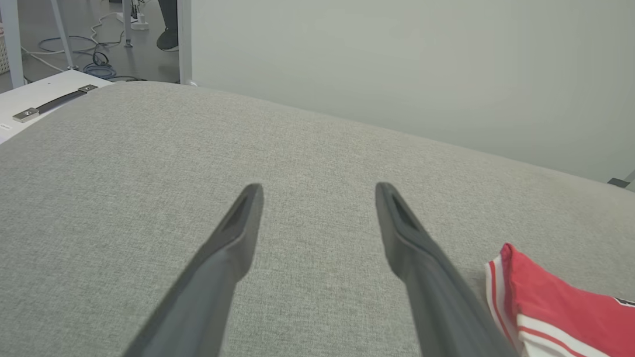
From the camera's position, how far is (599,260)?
31.9 centimetres

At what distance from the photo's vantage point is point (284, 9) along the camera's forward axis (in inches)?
22.25

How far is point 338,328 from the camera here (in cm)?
19.9

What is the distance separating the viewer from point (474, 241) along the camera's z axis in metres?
0.291

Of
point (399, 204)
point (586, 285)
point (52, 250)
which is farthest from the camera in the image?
point (586, 285)

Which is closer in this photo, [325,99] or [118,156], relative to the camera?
[118,156]

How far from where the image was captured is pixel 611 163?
0.726 m

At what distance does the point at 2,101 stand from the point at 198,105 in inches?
22.53

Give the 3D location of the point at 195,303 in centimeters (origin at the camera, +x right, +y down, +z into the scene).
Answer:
(-2.8, 2.9, 6.4)

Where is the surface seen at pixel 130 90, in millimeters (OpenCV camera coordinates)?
(-267, -127, 389)

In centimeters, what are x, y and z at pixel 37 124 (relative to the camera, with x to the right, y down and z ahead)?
(-32.8, -6.4, 30.7)

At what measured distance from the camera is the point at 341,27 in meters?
0.578

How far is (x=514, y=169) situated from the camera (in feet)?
1.507

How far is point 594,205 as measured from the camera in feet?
1.409

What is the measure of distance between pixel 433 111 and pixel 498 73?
14.9 centimetres

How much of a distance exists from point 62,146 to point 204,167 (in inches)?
5.78

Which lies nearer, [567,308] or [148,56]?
[567,308]

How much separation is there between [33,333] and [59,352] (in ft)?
0.068

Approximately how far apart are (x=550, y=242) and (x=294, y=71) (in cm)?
55.1

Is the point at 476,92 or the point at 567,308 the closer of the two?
the point at 567,308

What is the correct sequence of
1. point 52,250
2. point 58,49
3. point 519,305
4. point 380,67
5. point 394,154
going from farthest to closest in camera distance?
point 58,49
point 380,67
point 394,154
point 519,305
point 52,250

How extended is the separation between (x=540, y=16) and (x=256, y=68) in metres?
0.583

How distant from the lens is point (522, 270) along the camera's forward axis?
0.224 m
